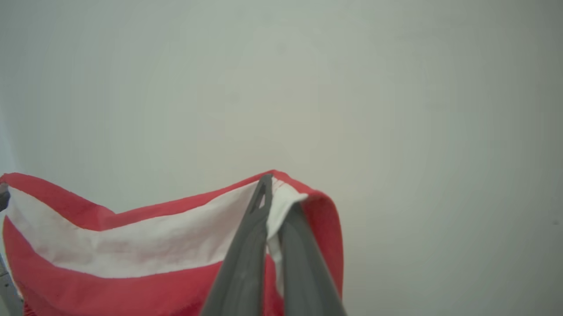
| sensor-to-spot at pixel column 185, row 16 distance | 445 millimetres |
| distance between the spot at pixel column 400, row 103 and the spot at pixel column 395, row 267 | 305 millimetres |
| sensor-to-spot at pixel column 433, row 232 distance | 375 millimetres |
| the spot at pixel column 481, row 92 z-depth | 340 millimetres |
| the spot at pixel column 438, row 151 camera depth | 365 millimetres |
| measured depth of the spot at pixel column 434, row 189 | 369 millimetres |
